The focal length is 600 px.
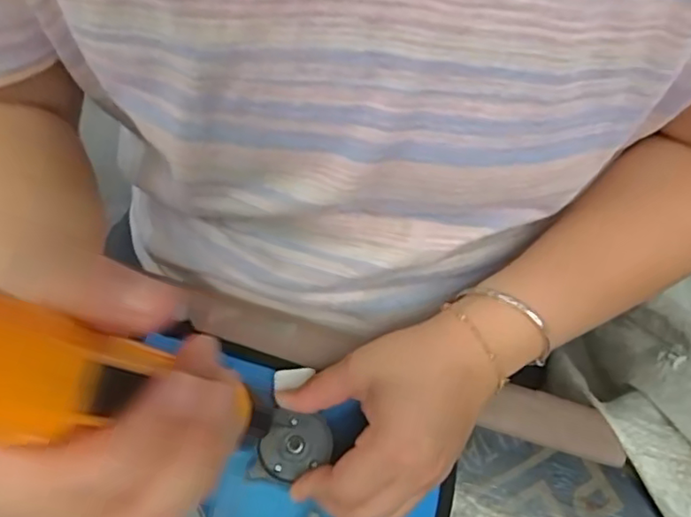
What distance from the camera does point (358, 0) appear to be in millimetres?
234

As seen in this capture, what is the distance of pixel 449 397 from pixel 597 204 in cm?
13.5

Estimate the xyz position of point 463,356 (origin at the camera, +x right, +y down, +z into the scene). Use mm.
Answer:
(61, 51, 306)

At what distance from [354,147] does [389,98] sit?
1.14 inches

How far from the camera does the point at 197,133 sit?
28.2 cm

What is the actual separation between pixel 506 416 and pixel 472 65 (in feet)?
0.700

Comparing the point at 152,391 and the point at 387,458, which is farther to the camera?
the point at 387,458

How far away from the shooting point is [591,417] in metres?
0.348

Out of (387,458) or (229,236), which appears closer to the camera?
(387,458)

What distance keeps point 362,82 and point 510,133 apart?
0.219 ft

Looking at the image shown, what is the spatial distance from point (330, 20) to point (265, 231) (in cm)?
13.8

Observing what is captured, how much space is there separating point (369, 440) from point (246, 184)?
0.141m

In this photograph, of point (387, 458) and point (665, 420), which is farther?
point (665, 420)

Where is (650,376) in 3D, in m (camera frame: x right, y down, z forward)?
(0.202, 0.079, 0.390)

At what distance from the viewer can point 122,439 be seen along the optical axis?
0.145 metres

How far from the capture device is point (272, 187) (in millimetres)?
304

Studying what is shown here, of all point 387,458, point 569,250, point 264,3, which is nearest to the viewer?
point 264,3

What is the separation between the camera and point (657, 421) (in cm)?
36.2

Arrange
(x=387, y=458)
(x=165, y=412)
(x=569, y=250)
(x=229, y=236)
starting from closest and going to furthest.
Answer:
(x=165, y=412) → (x=387, y=458) → (x=569, y=250) → (x=229, y=236)

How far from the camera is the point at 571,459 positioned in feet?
1.138

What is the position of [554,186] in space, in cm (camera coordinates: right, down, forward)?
(10.4, -3.5, 30.2)

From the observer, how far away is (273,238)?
1.144 feet

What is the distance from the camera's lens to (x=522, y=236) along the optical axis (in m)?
0.378
